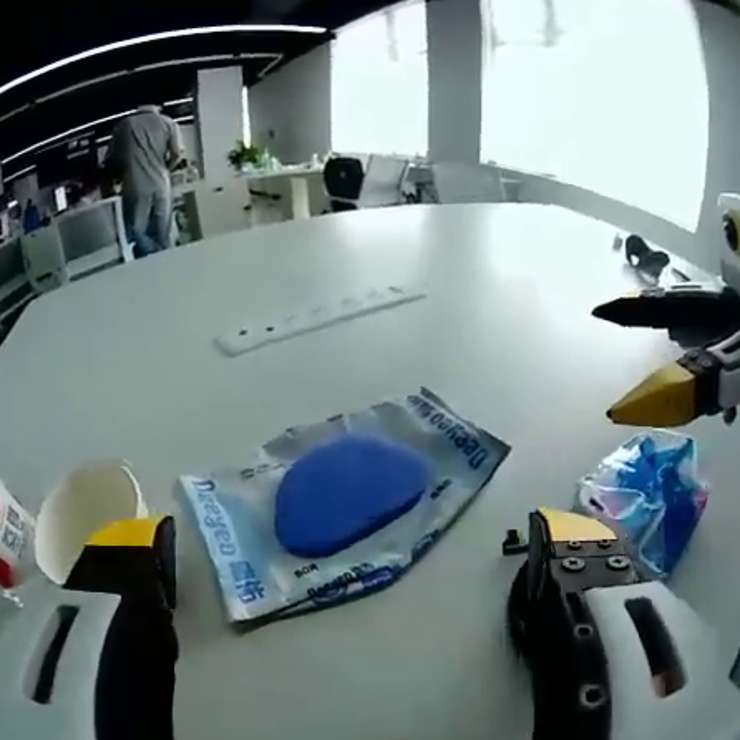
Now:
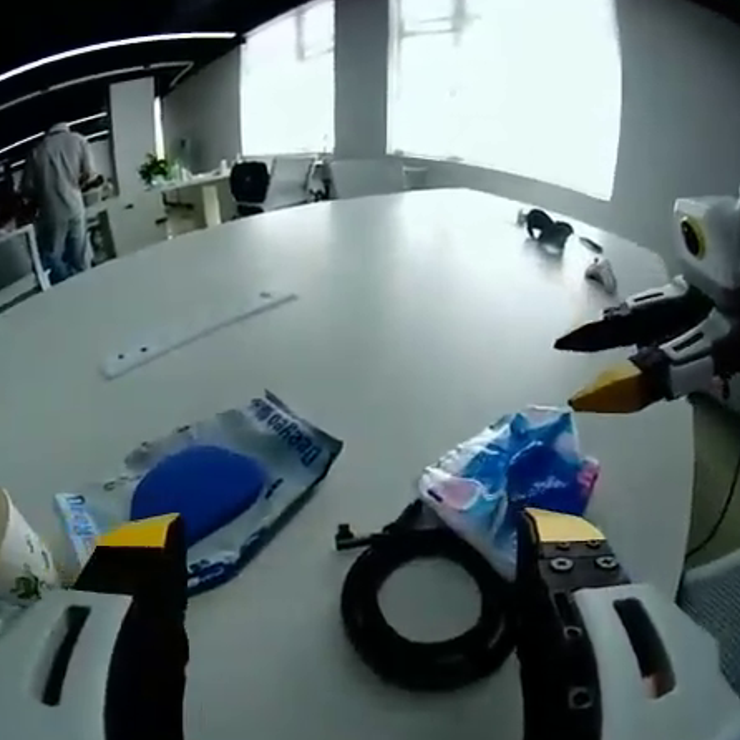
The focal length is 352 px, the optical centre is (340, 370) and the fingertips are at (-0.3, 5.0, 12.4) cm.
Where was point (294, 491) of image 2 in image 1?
[463, 494]
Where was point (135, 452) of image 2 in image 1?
[279, 438]
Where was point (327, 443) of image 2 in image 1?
[496, 447]
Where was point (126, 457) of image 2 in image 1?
[267, 442]
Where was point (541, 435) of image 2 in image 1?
[669, 458]
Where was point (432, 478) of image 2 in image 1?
[589, 489]
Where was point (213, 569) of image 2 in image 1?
[378, 574]
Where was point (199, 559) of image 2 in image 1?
[361, 562]
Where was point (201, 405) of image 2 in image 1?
[344, 395]
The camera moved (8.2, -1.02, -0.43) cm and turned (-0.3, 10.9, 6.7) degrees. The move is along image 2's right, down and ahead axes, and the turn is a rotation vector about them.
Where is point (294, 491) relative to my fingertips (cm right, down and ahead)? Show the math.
Match in image 1: (463, 494)
Lens distortion: too large to triangulate
Depth ≈ 23.5 cm
Right of the camera ≈ -3.3 cm
Down from the camera ≈ 8.5 cm
Offset = (right, down, depth) - fingertips = (-3.3, 8.5, 23.5) - (-0.3, 5.0, 12.4) = (-3.0, 3.5, 11.1) cm
Is that point where the fingertips would close? no
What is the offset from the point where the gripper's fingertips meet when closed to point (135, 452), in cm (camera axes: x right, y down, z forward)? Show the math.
Match in image 1: (279, 438)
Lens distortion: too large to triangulate
Depth ≈ 25.1 cm
Right of the camera ≈ -17.1 cm
Down from the camera ≈ 6.8 cm
Offset = (right, down, depth) - fingertips = (-17.1, 6.8, 25.1) - (-0.3, 5.0, 12.4) = (-16.8, 1.8, 12.7) cm
Is that point where the fingertips would close? no
